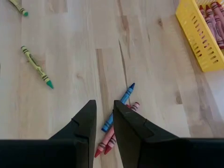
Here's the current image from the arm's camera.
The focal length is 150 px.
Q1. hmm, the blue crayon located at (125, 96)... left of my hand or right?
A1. Right.

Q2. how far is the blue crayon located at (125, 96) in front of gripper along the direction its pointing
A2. Approx. 0.122m.

